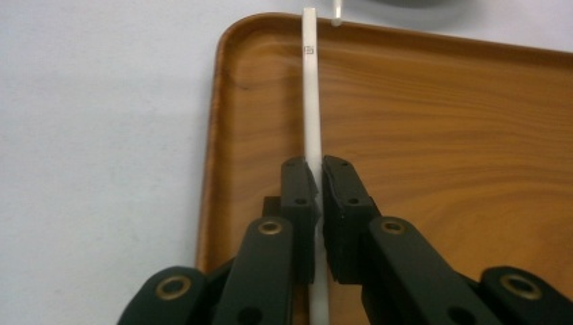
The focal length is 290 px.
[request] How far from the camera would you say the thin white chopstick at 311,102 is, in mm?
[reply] ~110 millimetres
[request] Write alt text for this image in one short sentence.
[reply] A black robot gripper closes around a thin white stick over a brown wood-grain surface with a raised rim.
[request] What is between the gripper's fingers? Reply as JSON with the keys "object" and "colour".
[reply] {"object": "chopstick", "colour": "white"}
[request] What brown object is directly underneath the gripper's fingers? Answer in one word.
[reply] Tray
